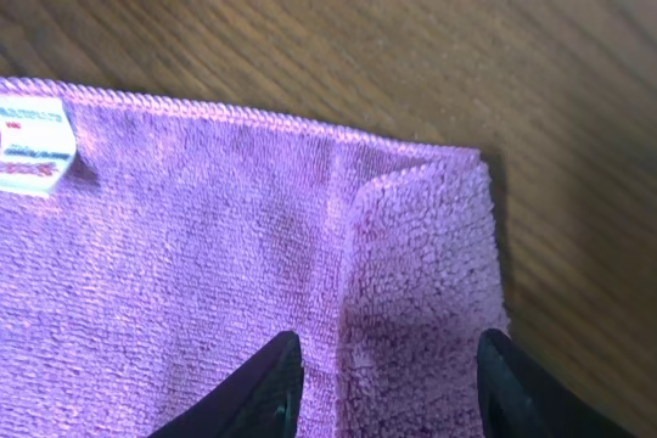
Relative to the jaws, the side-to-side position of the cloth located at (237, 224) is 49 millimeters to the left.
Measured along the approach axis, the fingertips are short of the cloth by 47 millimeters.
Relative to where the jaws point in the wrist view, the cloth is 14 millimeters up.
